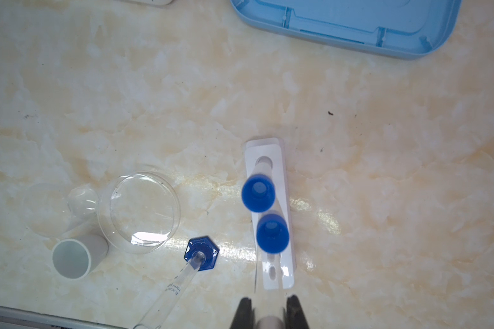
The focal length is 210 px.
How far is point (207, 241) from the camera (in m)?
0.266
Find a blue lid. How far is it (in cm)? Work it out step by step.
Pixel: (392, 26)
Endpoints: (259, 27), (453, 27)
Size in the image = 453 - 259 = 194 px
True size ~ 20.5 cm
Depth = focal length * true size / size in the image = 210 * 20.5 / 194 = 22.2 cm
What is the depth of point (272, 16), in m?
0.236
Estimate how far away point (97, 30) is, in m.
0.243
